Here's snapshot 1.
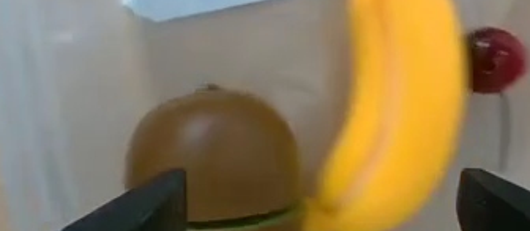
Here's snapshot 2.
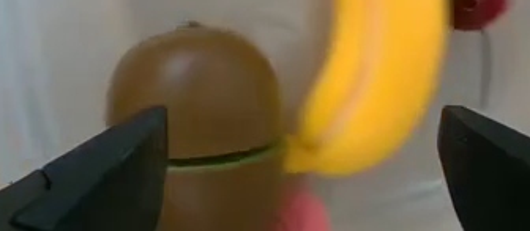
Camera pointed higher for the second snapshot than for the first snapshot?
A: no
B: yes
A
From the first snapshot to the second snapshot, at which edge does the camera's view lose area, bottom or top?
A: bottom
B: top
B
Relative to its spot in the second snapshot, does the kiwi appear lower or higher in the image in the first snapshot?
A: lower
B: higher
A
